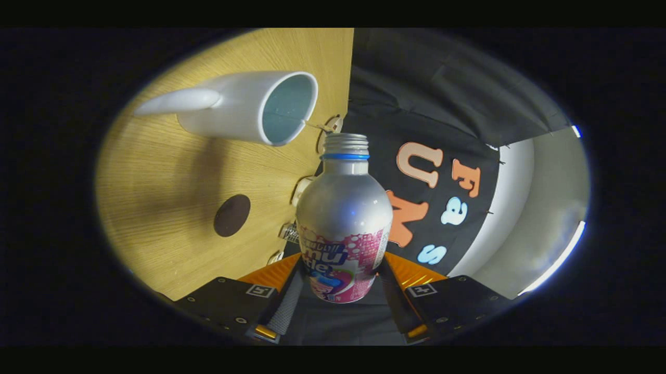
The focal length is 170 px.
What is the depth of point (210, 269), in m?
0.21
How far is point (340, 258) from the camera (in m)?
0.10
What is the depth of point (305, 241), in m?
0.10
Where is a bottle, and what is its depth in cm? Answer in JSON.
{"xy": [343, 208], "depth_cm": 9.2}
